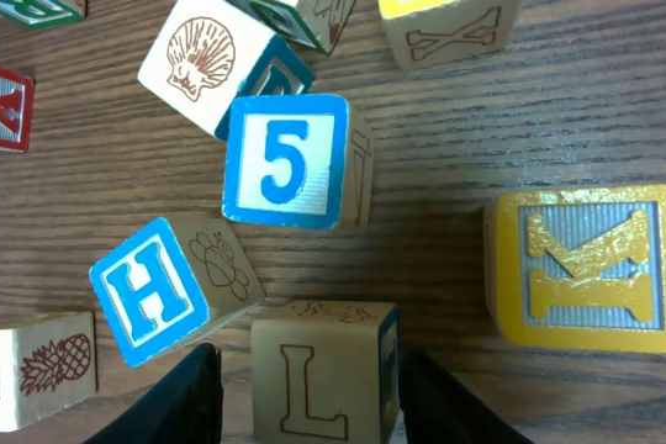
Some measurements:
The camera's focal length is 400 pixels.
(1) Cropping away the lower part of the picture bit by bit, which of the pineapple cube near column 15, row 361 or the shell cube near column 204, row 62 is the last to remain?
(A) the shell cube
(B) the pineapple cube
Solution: A
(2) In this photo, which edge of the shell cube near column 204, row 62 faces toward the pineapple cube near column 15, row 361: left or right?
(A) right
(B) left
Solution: B
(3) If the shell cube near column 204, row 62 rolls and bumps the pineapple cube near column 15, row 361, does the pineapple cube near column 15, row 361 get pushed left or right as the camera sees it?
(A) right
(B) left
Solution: B
